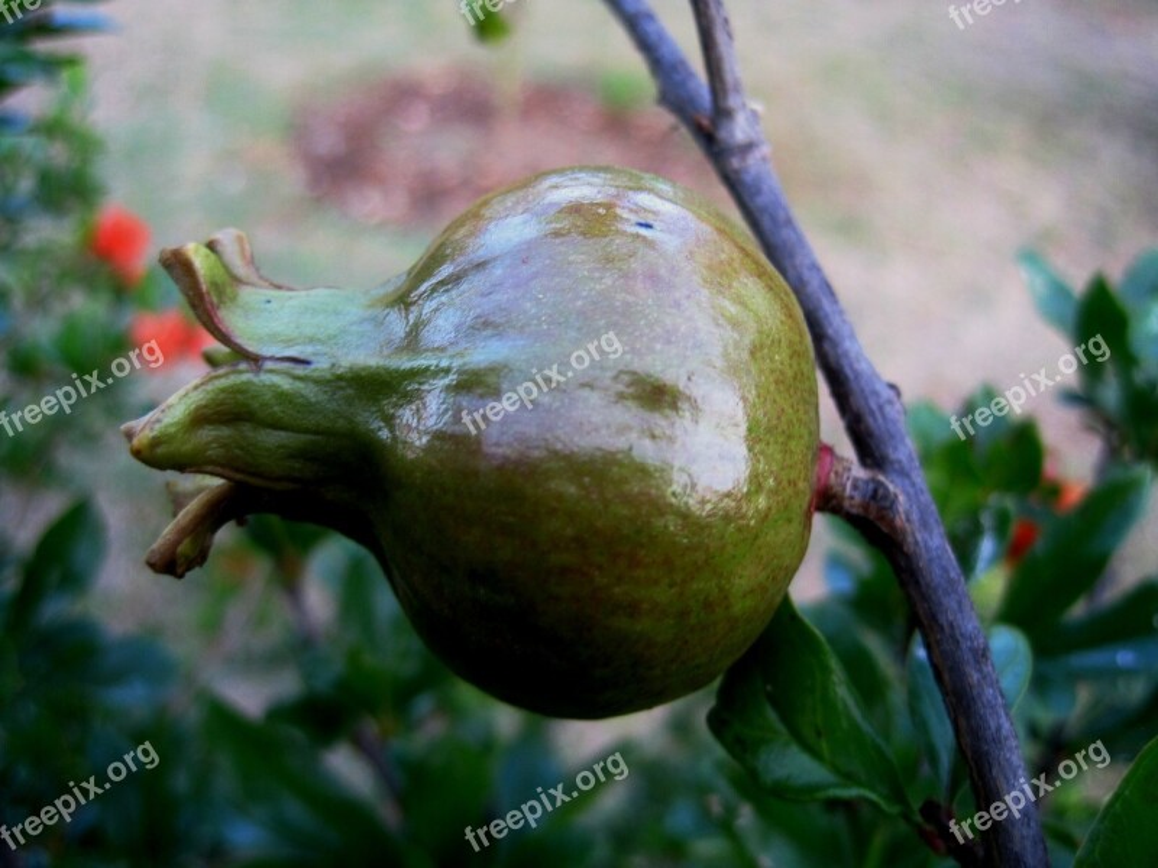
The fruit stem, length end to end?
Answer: 0.5 inches
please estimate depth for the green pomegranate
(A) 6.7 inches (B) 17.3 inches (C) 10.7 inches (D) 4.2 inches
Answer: A
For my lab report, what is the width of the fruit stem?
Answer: 0.3 inches
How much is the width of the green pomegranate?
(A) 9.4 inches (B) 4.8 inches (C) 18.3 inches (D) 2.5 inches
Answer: D
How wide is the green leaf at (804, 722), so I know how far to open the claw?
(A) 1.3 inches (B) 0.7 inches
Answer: B
